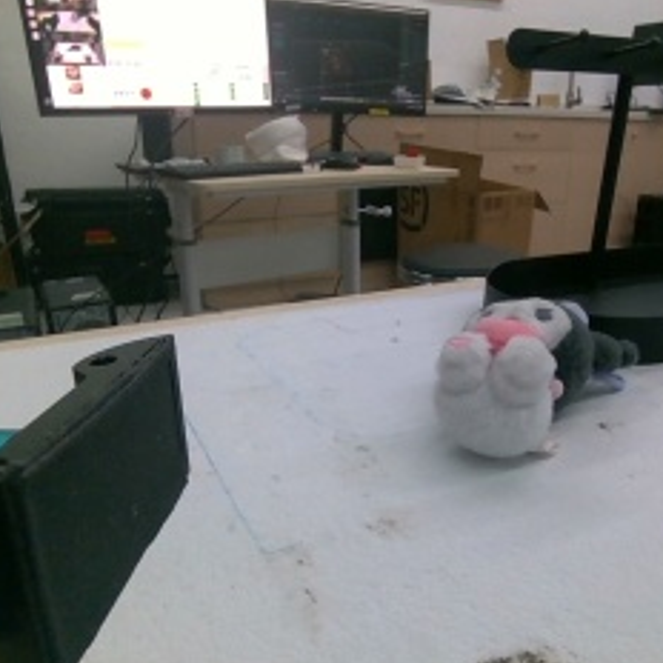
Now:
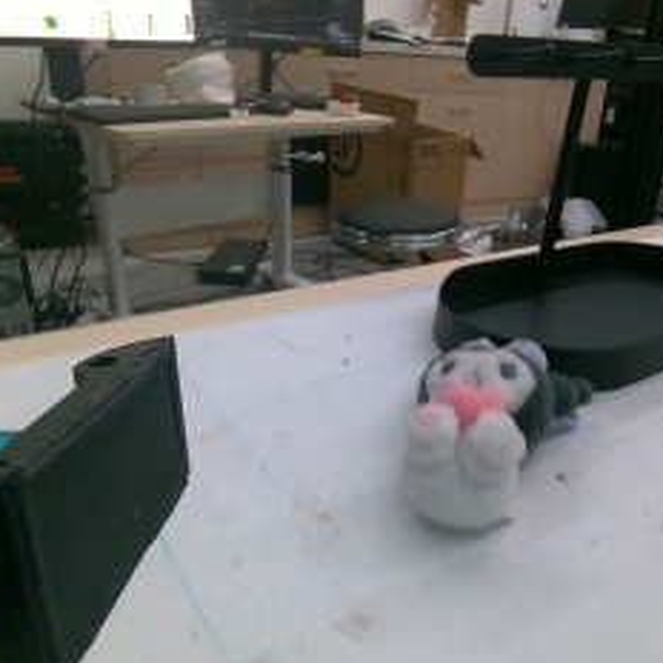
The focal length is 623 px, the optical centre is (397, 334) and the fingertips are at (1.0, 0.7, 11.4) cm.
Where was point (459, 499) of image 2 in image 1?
[491, 420]
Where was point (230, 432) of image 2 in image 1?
[279, 387]
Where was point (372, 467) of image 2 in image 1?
[413, 414]
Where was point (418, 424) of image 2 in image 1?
[450, 347]
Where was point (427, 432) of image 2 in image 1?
[458, 353]
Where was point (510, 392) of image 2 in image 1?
[545, 330]
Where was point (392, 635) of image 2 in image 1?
[420, 535]
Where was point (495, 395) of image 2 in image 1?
[529, 328]
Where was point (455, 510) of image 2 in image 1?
[487, 431]
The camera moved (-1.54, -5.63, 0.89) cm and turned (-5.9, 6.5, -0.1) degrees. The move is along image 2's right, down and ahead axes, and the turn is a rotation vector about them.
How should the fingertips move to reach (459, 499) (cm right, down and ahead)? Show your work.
Same point in image 1: (491, 420)
Lens distortion: small
With the camera's turn undone = (491, 420) rotated by (5.9, -6.5, 0.1) degrees = (419, 355)
Disparity in y = 355 - 499 = -144 px
Pixels from centre = 355 - 334 = 21 px
Depth = (focal length * move down - pixels from centre * move ahead) / disparity = (623 * (-5.63) - 21 * 0.89) / (-144) = (-3507.49 - 18.69) / (-144) = -3526.18 / (-144) = 24.5 cm
Right of the camera = (x - centre x) * depth / focal length = (459 - 397) * 24.5 / 623 = 2.4 cm
Down from the camera = (y - centre y) * depth / focal length = (499 - 334) * 24.5 / 623 = 6.5 cm
From the fingertips = (right, down, depth) - fingertips = (2.4, 6.5, 24.5) - (1.0, 0.7, 11.4) = (1.4, 5.8, 13.1) cm
Would the fingertips close on that exact spot? no
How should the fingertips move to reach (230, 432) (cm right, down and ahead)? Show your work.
Same point in image 1: (279, 387)
Lens distortion: small
With the camera's turn undone = (279, 387) rotated by (5.9, -6.5, 0.1) degrees = (204, 323)
Disparity in y = 323 - 432 = -109 px
Pixels from centre = 323 - 334 = -11 px
Depth = (focal length * move down - pixels from centre * move ahead) / disparity = (623 * (-5.63) - (-11) * 0.89) / (-109) = (-3507.49 - (-9.79)) / (-109) = -3497.7 / (-109) = 32.1 cm
Right of the camera = (x - centre x) * depth / focal length = (230 - 397) * 32.1 / 623 = -8.6 cm
Down from the camera = (y - centre y) * depth / focal length = (432 - 334) * 32.1 / 623 = 5.0 cm
From the fingertips = (right, down, depth) - fingertips = (-8.6, 5.0, 32.1) - (1.0, 0.7, 11.4) = (-9.6, 4.3, 20.7) cm
Would the fingertips close on that exact spot? no
